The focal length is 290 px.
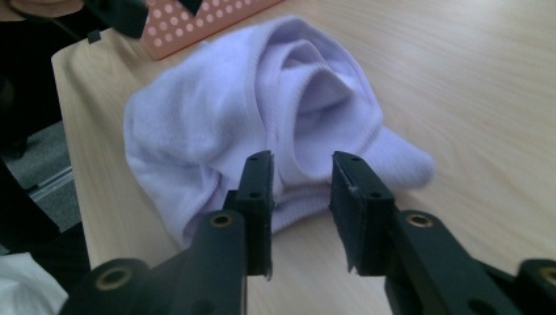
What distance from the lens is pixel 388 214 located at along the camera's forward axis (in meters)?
0.07

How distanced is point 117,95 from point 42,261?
0.20 metres

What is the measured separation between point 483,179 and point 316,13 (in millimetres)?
291

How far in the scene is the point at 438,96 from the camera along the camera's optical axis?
0.789 ft

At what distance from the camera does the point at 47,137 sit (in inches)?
59.88

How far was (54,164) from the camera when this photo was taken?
53.91 inches

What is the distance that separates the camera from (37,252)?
0.31 m

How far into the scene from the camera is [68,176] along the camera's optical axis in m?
1.30

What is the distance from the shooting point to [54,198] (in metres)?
1.23

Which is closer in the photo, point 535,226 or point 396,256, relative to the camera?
point 396,256

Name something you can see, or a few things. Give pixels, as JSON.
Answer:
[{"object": "cloth", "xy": [217, 112]}]

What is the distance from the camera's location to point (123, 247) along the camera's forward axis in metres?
0.20

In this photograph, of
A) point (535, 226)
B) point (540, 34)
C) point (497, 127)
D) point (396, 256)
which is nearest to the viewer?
point (396, 256)

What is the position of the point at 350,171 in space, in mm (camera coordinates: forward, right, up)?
(89, 23, -4)

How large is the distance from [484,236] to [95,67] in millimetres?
484

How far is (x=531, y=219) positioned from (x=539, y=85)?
128 mm

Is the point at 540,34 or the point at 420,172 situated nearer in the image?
the point at 420,172

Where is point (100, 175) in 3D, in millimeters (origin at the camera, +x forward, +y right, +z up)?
(257, -161, -16)
